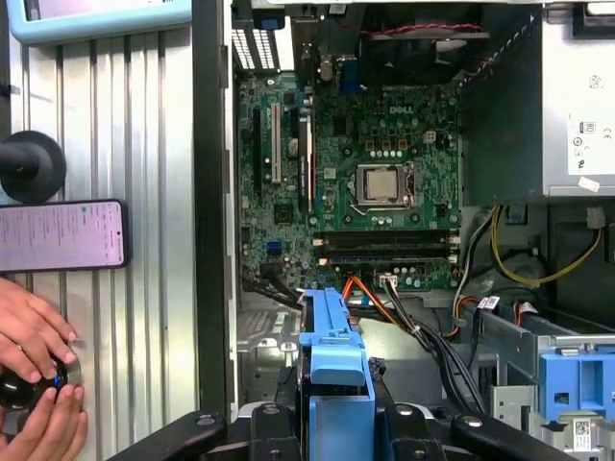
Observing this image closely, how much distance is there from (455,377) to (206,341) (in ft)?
0.770

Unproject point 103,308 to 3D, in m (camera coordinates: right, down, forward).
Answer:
(-0.240, 0.087, 0.443)

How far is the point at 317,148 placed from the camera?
16.67 inches

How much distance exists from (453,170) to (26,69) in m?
0.507

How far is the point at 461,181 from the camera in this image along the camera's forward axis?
42.9 centimetres

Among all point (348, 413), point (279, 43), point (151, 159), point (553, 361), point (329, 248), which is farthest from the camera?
point (151, 159)

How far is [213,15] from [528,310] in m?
0.375

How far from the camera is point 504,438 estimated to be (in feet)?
0.321

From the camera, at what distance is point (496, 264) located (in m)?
0.401

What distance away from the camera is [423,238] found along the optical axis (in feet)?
1.378

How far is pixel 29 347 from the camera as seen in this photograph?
1.302 feet

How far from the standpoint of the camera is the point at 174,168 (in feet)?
1.445

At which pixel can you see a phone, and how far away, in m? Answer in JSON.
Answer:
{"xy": [62, 235], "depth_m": 0.429}

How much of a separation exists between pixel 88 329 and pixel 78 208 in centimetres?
14.3

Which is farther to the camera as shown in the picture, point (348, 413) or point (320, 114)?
point (320, 114)

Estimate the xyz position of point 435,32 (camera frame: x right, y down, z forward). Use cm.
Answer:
(9.4, -14.9, 27.7)

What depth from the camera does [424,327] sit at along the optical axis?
0.375 metres

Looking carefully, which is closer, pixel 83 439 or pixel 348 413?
pixel 348 413
